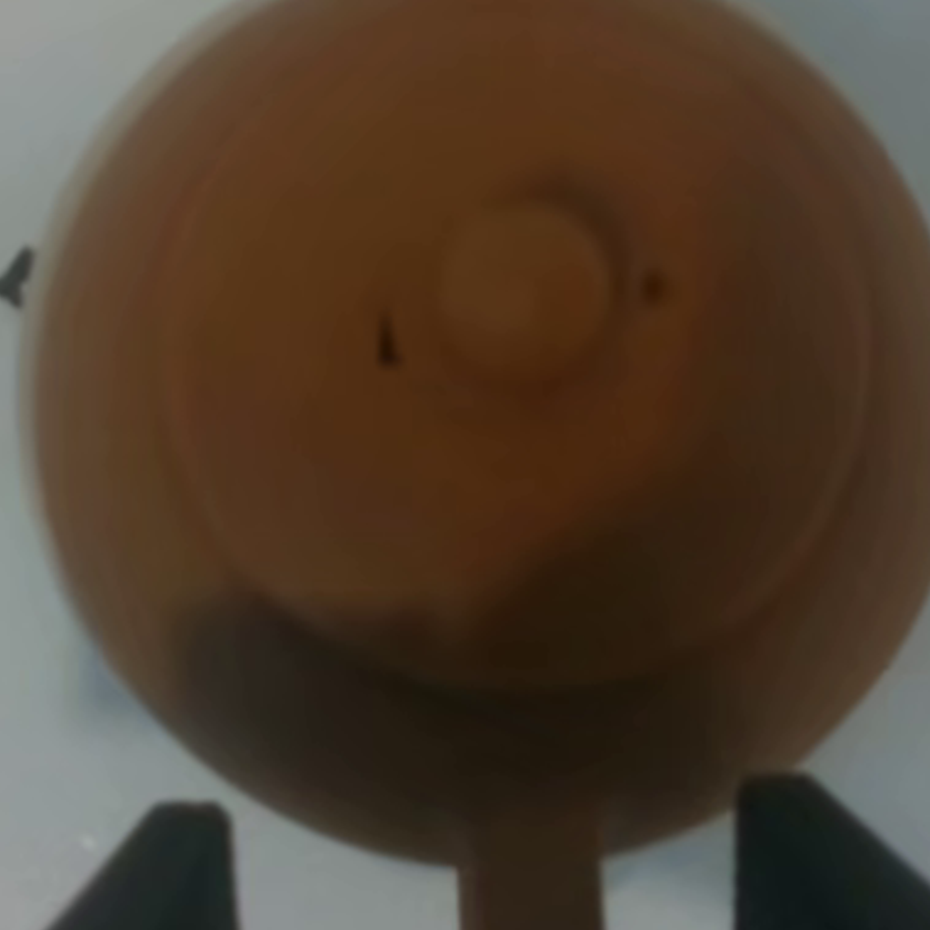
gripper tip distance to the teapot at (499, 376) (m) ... 0.065
